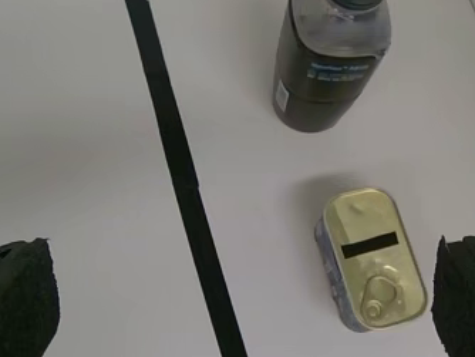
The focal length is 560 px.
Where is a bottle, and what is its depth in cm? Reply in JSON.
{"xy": [326, 56], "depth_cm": 36.0}
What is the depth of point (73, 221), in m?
0.417
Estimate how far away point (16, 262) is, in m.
0.102
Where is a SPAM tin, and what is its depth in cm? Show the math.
Position in the image: (367, 262)
Edge pixels: (347, 192), (389, 325)
Size in pixels = √((389 - 347)² + (325 - 192)²) = 139 px
Physical size ≈ 9.9 cm
Depth = focal length · physical size / size in pixels = 560 · 9.9 / 139 = 39.9 cm
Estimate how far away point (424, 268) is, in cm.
45.0
